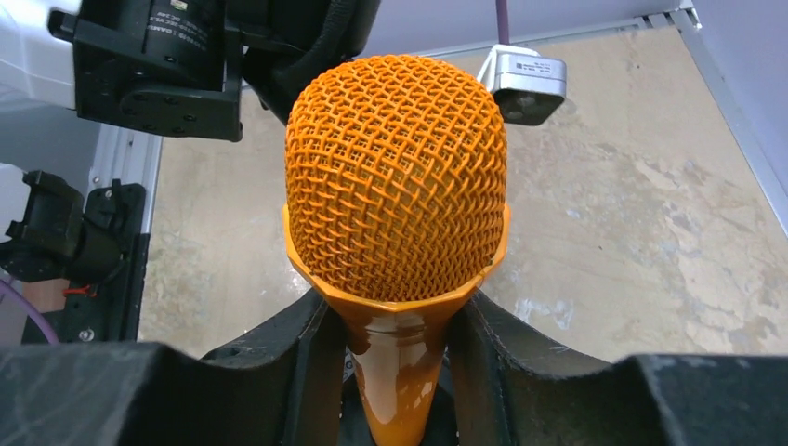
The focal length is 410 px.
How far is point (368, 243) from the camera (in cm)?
8.6
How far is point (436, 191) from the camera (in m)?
0.080
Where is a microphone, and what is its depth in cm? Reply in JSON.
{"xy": [395, 213], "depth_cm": 8.1}
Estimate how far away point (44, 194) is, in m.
0.356
